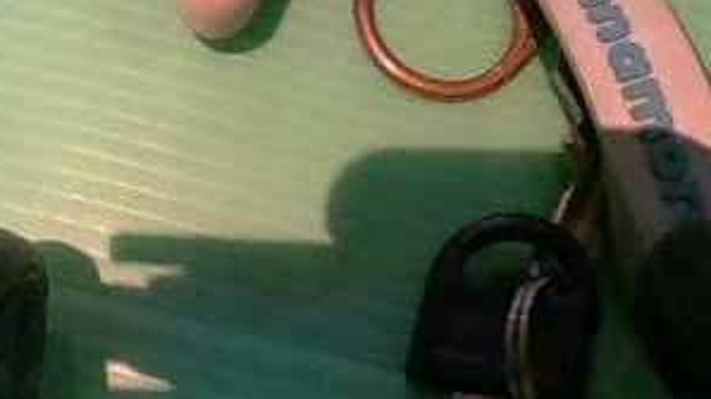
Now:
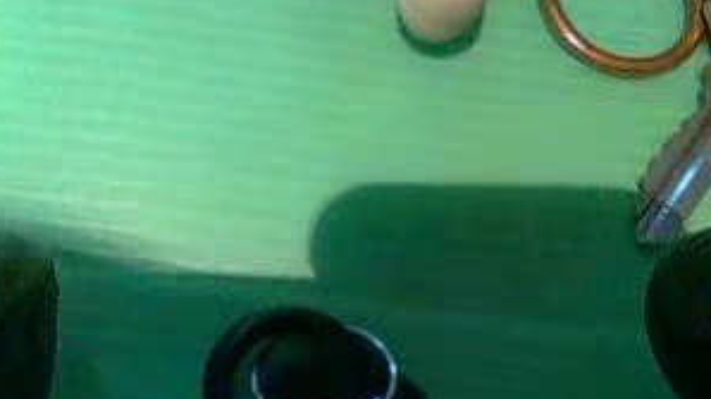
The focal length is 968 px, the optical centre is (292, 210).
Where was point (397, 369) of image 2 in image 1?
moved
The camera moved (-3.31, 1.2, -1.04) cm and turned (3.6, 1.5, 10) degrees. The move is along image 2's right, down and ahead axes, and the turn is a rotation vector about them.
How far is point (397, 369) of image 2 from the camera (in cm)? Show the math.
Same point in image 1: it moved, so can't triangulate
Depth ≈ 10.8 cm
